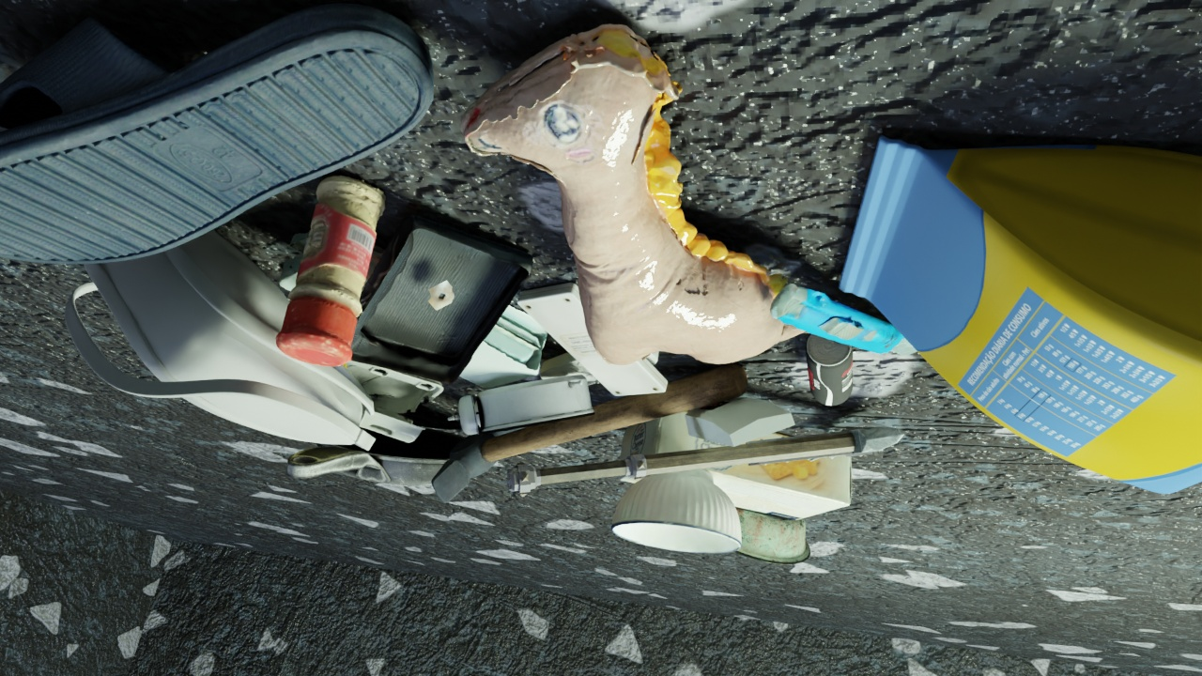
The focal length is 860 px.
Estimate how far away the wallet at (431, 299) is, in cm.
56.3
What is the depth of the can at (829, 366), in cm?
62.0
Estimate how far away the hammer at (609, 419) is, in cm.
76.4
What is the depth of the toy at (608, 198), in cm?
45.5
